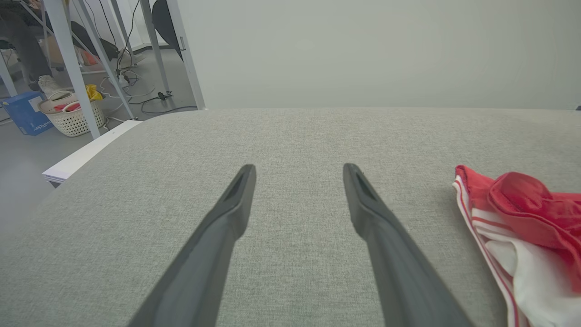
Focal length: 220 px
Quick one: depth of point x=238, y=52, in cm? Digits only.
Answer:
60.9
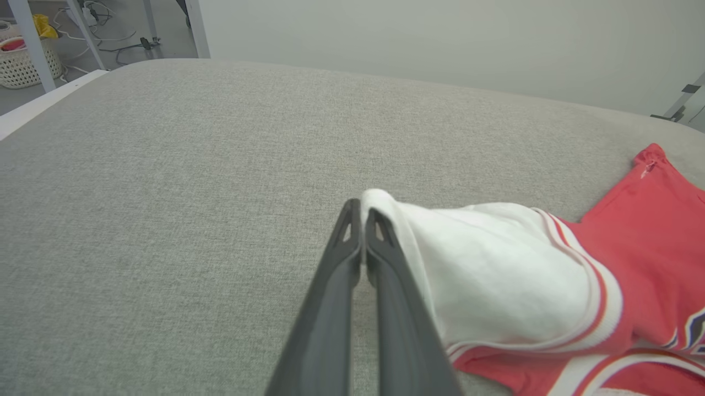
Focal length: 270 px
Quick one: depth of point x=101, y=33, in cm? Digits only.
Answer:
134.1
